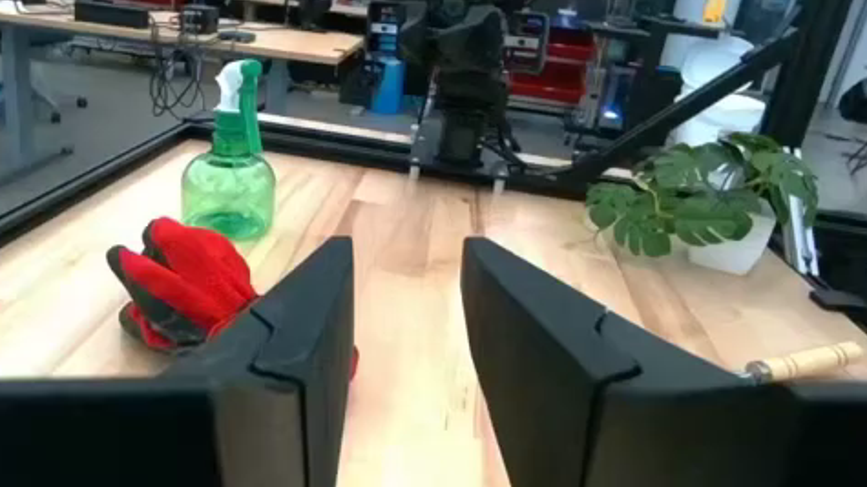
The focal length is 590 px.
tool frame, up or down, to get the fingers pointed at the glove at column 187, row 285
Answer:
down
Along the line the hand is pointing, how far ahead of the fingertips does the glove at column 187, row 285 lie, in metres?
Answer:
0.22
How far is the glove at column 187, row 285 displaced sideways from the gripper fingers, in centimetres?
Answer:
12 left
